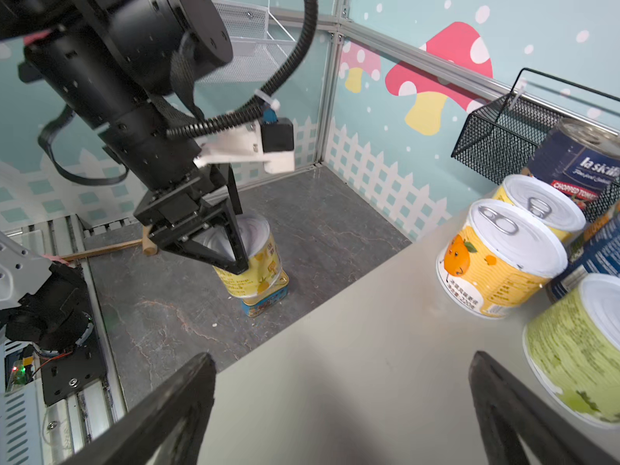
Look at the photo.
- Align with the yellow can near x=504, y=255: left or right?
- right
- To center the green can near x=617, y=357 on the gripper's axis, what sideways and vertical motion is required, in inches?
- right by 6.3in and down by 1.7in
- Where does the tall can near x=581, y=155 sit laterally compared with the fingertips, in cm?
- right by 23.6cm
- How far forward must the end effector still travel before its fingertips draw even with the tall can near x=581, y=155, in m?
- 0.188m
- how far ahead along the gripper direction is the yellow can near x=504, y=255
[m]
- 0.089m
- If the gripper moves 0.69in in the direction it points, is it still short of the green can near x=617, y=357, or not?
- yep
